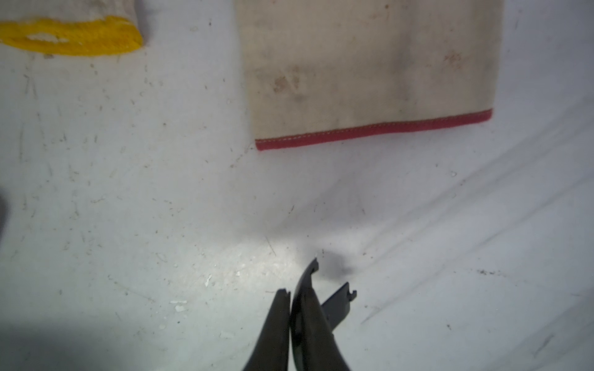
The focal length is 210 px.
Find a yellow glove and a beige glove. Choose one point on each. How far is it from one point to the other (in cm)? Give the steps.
Yellow glove: pixel (71, 36), depth ≈ 9.8 cm
Beige glove: pixel (370, 79), depth ≈ 11.0 cm
Gap in the image plane ≈ 14.6 cm
Depth gap = 11.0 - 9.8 = 1.2 cm
Total distance = √(gap in the image plane² + depth gap²) = √(14.6² + 1.2²) = 14.6 cm
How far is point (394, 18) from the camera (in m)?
0.103
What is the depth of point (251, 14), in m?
0.107
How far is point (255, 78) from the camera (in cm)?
11.1
